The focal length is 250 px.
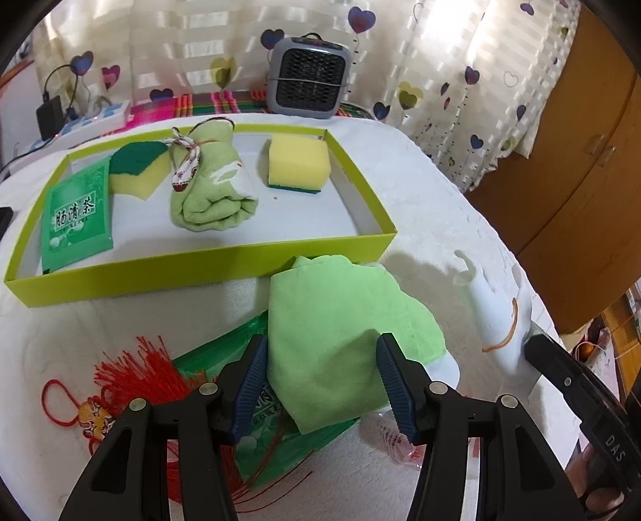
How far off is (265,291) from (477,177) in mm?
905

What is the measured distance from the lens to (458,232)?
0.835ft

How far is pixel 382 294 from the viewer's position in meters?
0.13

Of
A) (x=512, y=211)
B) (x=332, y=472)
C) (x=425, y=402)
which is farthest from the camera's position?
(x=512, y=211)

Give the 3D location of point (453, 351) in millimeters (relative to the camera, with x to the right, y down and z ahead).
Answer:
(98, 66, 158)

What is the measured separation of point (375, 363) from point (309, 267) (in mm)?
57

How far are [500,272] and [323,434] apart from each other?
0.26 m

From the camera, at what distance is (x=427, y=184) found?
0.988ft

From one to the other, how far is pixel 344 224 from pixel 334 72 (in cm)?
26.9

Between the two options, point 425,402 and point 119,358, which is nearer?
point 425,402

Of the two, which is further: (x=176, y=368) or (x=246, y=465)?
(x=176, y=368)

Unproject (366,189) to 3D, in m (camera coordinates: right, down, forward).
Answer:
(0.036, -0.055, 0.189)

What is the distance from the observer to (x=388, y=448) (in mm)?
103

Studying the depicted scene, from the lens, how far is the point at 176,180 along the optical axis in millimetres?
127

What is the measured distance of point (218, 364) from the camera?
0.11 m

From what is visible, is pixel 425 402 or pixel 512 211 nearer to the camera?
pixel 425 402

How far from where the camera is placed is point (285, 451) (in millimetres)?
92

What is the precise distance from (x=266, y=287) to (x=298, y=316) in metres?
0.04

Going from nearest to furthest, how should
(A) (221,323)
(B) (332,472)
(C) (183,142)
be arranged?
(B) (332,472) < (A) (221,323) < (C) (183,142)

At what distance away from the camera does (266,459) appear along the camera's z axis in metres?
0.09

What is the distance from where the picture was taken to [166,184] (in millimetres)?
177

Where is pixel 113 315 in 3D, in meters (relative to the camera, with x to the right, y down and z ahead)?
(-0.125, 0.031, 0.111)

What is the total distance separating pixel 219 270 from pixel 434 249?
0.614 feet
